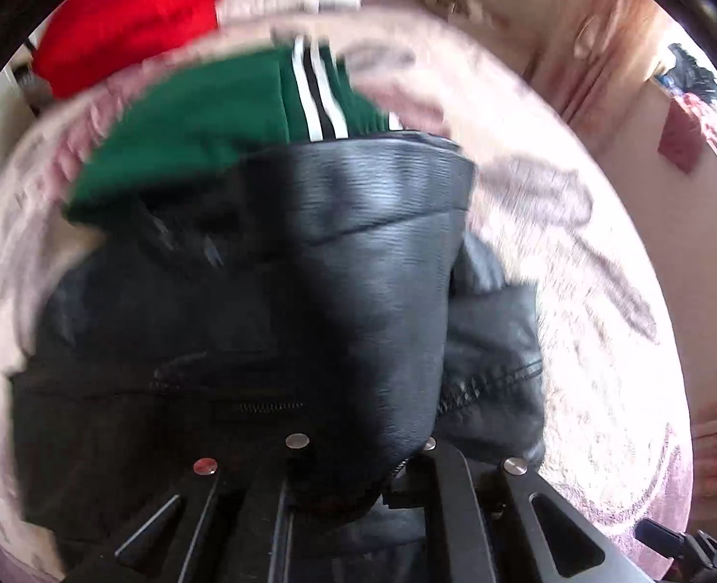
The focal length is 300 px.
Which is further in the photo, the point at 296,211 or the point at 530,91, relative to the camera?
the point at 530,91

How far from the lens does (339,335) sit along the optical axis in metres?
0.07

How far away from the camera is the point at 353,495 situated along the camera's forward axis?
3.30 inches

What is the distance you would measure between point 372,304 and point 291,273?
0.02 metres

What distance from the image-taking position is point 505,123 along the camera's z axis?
0.832 feet

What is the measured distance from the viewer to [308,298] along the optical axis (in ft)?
0.20

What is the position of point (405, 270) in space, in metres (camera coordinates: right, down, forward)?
(0.011, -0.005, 0.068)

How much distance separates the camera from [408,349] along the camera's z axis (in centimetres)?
7.4

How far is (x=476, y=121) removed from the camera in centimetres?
24.7

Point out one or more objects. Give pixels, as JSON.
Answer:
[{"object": "black leather jacket", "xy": [268, 307]}, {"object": "red garment", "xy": [127, 25]}]

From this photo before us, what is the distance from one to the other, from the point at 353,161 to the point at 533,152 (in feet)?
0.89

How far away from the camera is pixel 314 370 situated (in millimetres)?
71

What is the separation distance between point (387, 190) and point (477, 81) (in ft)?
1.23

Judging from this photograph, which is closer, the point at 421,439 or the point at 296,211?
the point at 296,211

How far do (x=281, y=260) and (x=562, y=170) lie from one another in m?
0.30

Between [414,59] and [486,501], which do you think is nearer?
[486,501]

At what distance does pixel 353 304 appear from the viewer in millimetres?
64

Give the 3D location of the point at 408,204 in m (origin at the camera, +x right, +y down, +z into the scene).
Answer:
(0.011, -0.019, 0.065)
